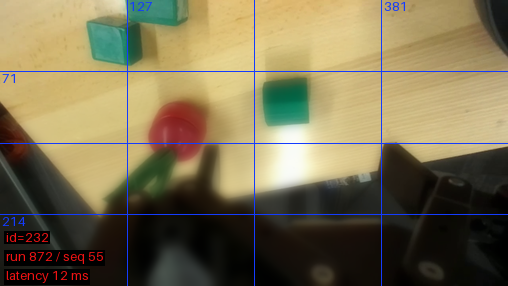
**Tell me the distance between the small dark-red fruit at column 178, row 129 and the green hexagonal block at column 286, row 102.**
It comes to 3.7 in.

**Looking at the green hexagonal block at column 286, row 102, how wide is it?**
Just about 1.4 in.

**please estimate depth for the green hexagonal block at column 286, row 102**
9.3 in.

